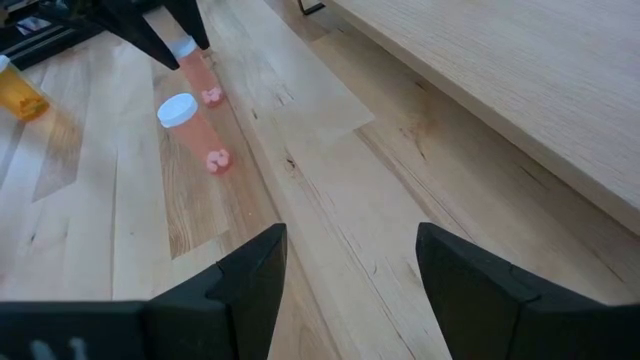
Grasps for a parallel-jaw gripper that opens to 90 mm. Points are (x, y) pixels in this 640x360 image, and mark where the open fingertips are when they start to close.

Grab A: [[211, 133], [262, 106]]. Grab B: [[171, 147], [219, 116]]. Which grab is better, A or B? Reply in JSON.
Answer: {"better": "B", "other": "finger_hits_object"}

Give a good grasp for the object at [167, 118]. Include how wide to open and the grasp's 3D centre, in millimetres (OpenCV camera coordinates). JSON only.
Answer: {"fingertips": [[170, 156], [226, 118]], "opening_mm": 49, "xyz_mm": [-94, -32, 243]}

